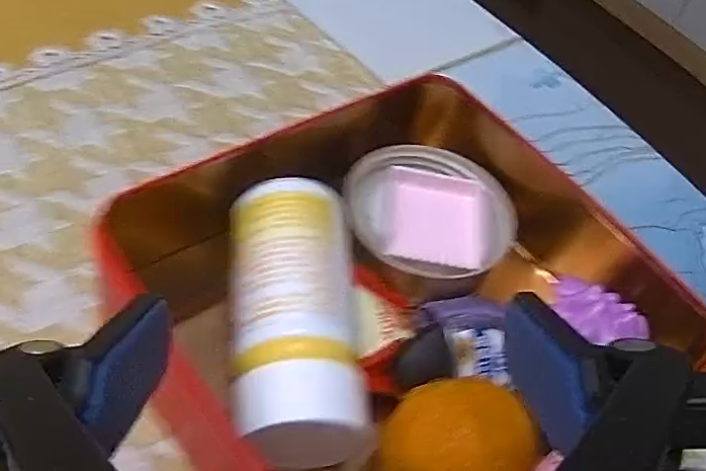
In the real world, how wide is the pink square tray?
Answer: 0.04 meters.
Ranking the black capsule toy near (x=422, y=362) and the orange ball by distance from the camera, which comes out farther?
Answer: The black capsule toy.
What depth does the camera see the purple sheep toy near (x=594, y=307) at?
Answer: 0.27 meters.
